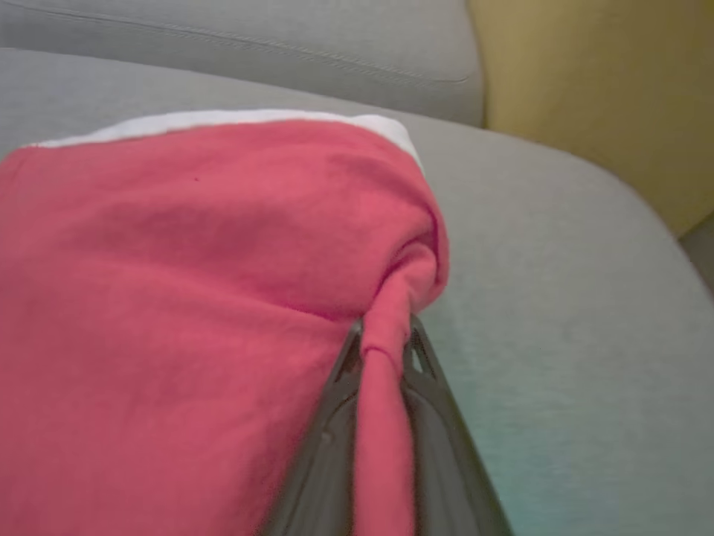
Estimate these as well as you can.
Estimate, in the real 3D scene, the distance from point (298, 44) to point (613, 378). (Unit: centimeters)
40.7cm.
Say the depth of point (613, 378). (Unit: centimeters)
17.0cm.
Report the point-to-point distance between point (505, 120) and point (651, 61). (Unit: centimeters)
15.4cm.
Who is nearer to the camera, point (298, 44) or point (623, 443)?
Point (623, 443).
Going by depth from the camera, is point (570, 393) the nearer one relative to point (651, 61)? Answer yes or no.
Yes.
